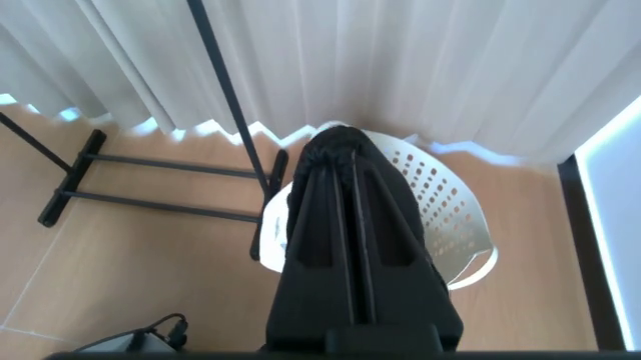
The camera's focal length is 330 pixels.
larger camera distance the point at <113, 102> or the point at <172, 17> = the point at <113, 102>
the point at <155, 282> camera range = 1003 mm
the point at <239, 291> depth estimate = 975 mm
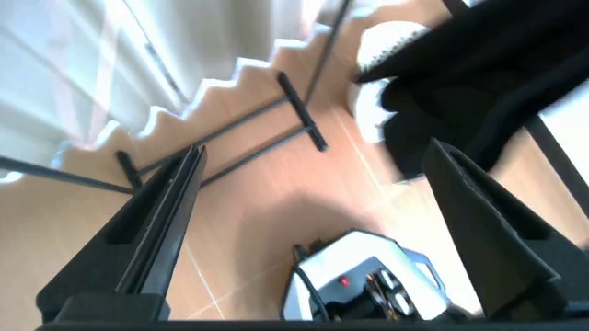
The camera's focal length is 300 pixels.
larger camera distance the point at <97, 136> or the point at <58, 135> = the point at <97, 136>
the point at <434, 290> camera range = 1039 mm
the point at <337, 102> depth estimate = 1390 mm
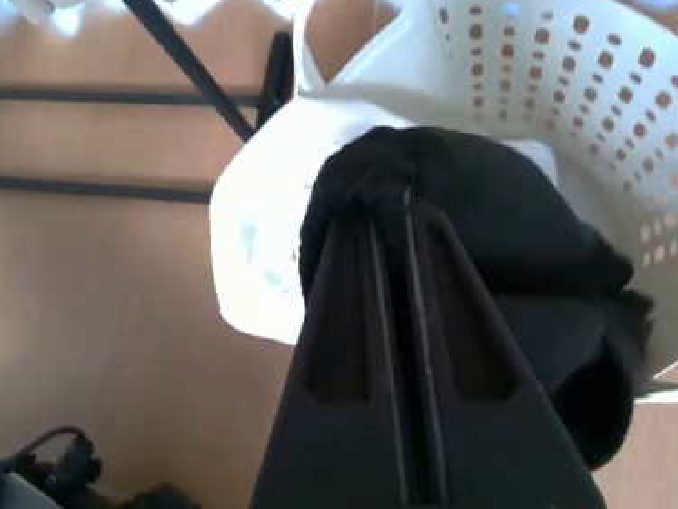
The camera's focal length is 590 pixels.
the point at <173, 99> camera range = 975 mm
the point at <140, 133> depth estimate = 986 mm
